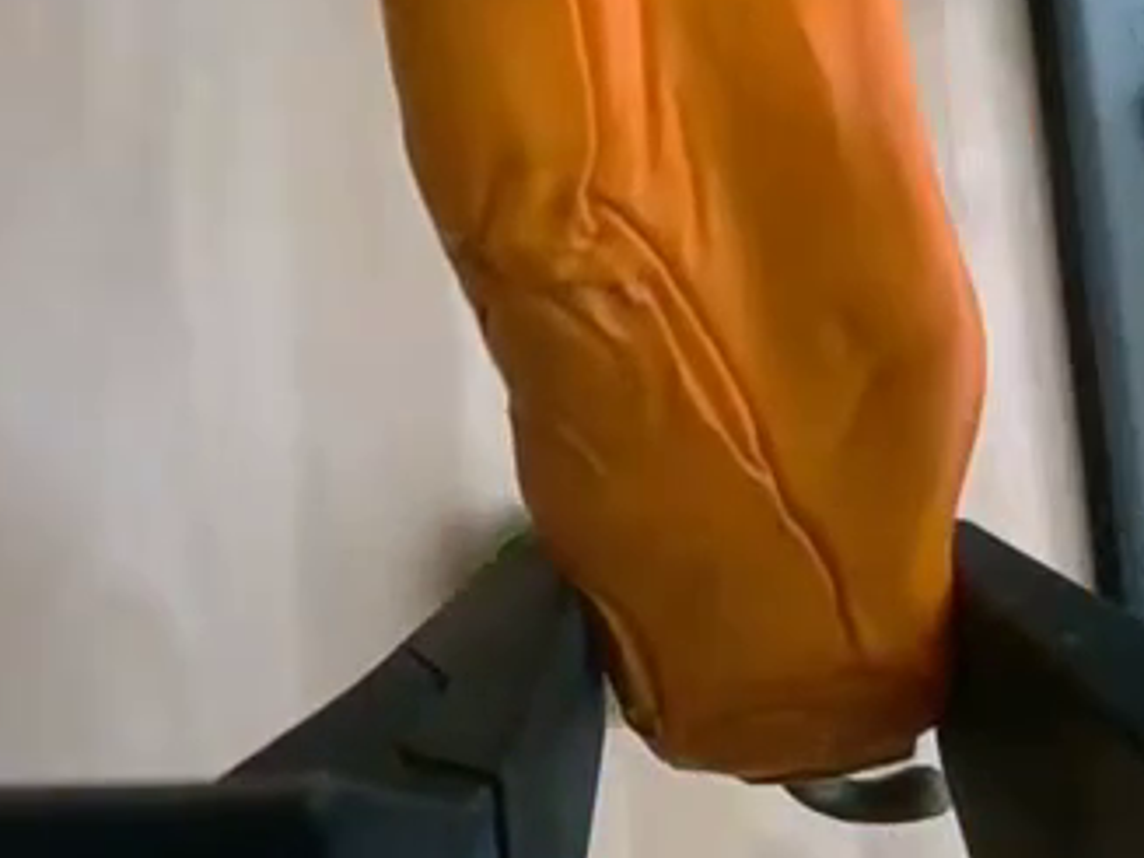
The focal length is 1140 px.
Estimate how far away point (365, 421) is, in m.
0.296
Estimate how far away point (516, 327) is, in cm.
7.1
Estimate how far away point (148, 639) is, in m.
0.256
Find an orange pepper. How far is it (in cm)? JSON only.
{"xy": [753, 646], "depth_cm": 8.6}
